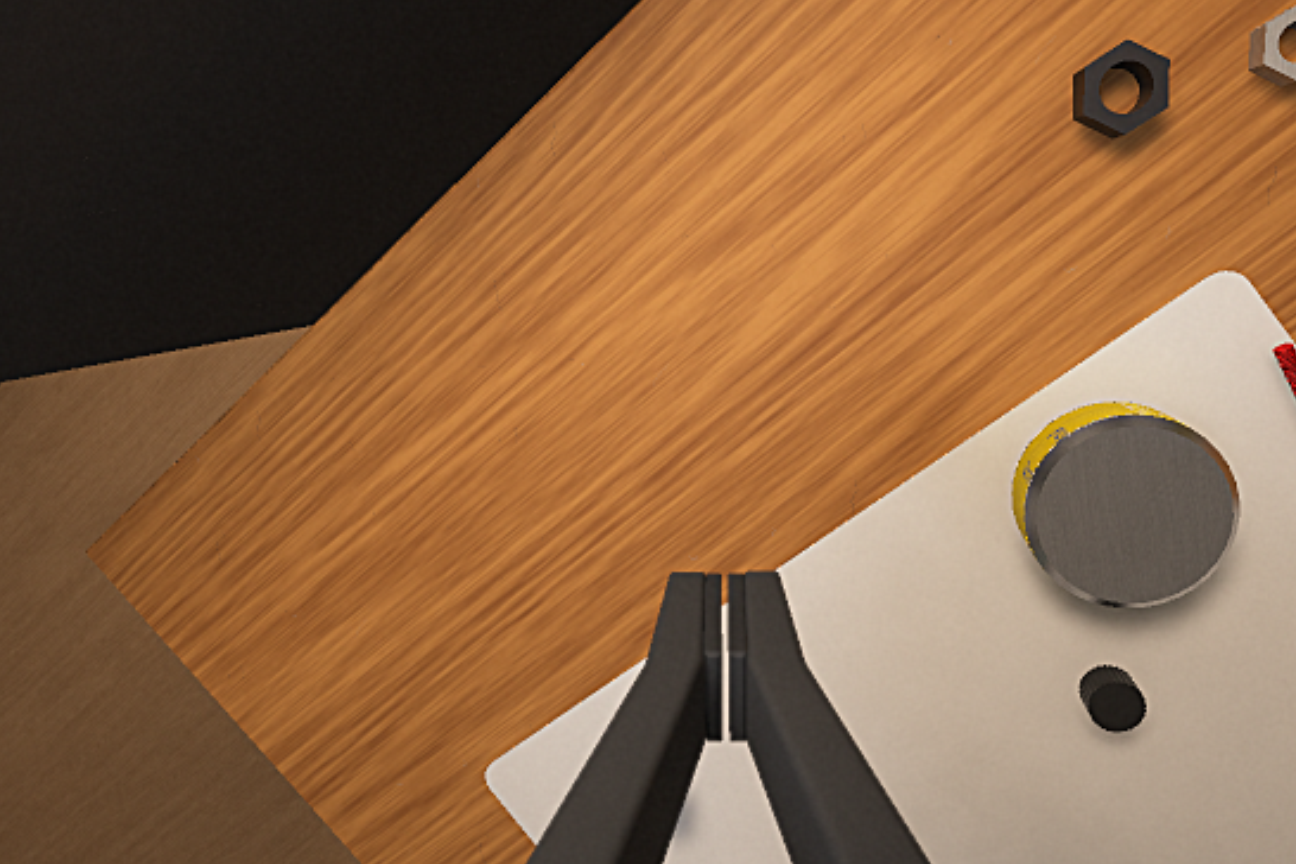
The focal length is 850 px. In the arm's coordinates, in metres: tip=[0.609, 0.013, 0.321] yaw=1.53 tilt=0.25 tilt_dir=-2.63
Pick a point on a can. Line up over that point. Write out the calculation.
Can: at (1126, 504)
Going straight down, the gripper lands at: (801, 350)
Offset right in the picture ≈ 0.136 m
Offset up in the picture ≈ -0.057 m
Picture right, in the arm's axes = (cos(yaw), sin(yaw)) = (cos(1.53), sin(1.53)) = (0.041, 0.999)
Picture up, in the arm's axes = (-sin(yaw), cos(yaw)) = (-0.999, 0.041)
Move = offset right * picture right + offset up * picture up = 0.136 * (0.041, 0.999) + (-0.057) * (-0.999, 0.041) = (0.063, 0.134) m
Goal = tip + move = (0.609, 0.013) + (0.063, 0.134) = (0.672, 0.147) m
Distance to move = sqrt(0.063^2 + 0.134^2) = 0.148 m
Already lined up (within 0.02 m)? 0.148 >= 0.02, so no
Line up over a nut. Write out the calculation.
Nut: at (1147, 81)
Going straight down, the gripper lands at: (801, 350)
Offset right in the picture ≈ 0.139 m
Offset up in the picture ≈ 0.114 m
Picture right, in the arm's axes = (cos(yaw), sin(yaw)) = (cos(1.53), sin(1.53)) = (0.041, 0.999)
Picture up, in the arm's axes = (-sin(yaw), cos(yaw)) = (-0.999, 0.041)
Move = offset right * picture right + offset up * picture up = 0.139 * (0.041, 0.999) + 0.114 * (-0.999, 0.041) = (-0.108, 0.144) m
Goal = tip + move = (0.609, 0.013) + (-0.108, 0.144) = (0.501, 0.157) m
Distance to move = sqrt((-0.108)^2 + 0.144^2) = 0.180 m
Already lined up (within 0.02 m)? 0.180 >= 0.02, so no
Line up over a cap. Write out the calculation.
Cap: at (1112, 699)
Going straight down, the gripper lands at: (801, 350)
Offset right in the picture ≈ 0.144 m
Offset up in the picture ≈ -0.157 m
Picture right, in the arm's axes = (cos(yaw), sin(yaw)) = (cos(1.53), sin(1.53)) = (0.041, 0.999)
Picture up, in the arm's axes = (-sin(yaw), cos(yaw)) = (-0.999, 0.041)
Move = offset right * picture right + offset up * picture up = 0.144 * (0.041, 0.999) + (-0.157) * (-0.999, 0.041) = (0.163, 0.137) m
Goal = tip + move = (0.609, 0.013) + (0.163, 0.137) = (0.772, 0.150) m
Distance to move = sqrt(0.163^2 + 0.137^2) = 0.213 m
Already lined up (within 0.02 m)? 0.213 >= 0.02, so no
